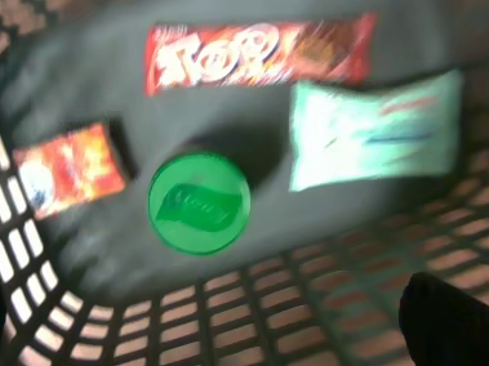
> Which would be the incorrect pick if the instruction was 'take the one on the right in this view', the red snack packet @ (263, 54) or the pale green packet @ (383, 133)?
The red snack packet
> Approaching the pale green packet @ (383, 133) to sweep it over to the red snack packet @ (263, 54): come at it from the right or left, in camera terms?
Right
